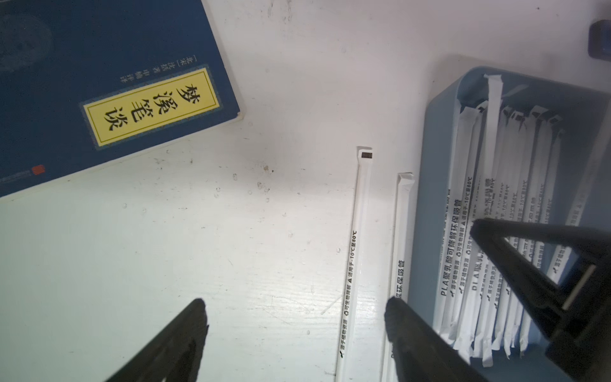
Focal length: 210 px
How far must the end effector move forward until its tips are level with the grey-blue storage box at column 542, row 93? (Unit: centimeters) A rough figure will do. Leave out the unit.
16

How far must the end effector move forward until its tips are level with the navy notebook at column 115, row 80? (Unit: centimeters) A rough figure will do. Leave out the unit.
11

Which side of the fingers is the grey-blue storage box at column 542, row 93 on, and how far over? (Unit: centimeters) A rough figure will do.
right by 23

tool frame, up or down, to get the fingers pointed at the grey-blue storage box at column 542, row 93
up

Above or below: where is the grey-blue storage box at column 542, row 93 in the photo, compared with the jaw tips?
above

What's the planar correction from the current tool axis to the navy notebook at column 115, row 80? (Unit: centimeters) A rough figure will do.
left by 14, then up by 8

